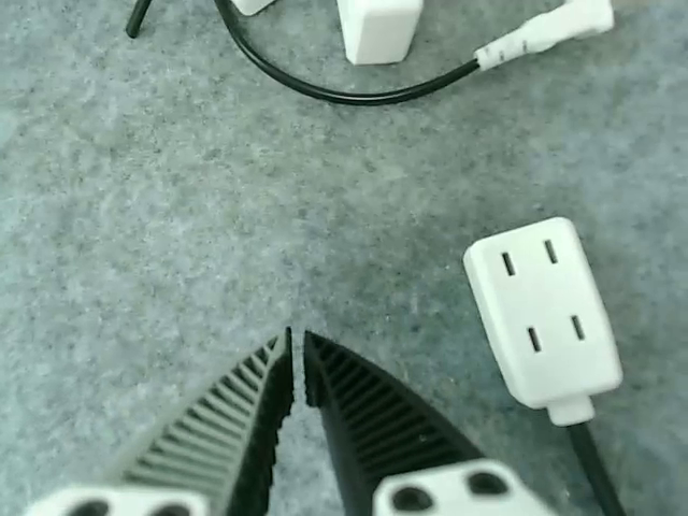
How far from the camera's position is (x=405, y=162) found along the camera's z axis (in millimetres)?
158

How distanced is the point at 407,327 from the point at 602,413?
2.47 inches

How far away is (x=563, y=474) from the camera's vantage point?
0.15 metres

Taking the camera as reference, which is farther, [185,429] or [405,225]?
[405,225]

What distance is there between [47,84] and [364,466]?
0.572ft

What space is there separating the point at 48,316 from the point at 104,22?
107 millimetres

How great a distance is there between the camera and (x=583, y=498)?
0.15 meters

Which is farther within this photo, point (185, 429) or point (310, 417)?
point (310, 417)

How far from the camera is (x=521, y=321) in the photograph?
0.13 metres

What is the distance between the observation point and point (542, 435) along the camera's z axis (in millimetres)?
150

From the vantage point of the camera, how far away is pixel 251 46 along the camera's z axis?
0.17 m

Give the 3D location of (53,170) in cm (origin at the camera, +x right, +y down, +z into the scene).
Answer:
(-9.9, -3.0, 17.3)

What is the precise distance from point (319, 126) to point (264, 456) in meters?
0.11

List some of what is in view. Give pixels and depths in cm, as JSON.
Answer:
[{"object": "socket", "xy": [543, 314], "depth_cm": 12.8}]

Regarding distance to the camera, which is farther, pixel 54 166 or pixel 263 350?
pixel 54 166

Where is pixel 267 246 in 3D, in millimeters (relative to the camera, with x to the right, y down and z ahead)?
(-23, -2, 162)

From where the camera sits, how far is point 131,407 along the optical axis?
0.16 meters

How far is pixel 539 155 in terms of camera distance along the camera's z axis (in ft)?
0.50
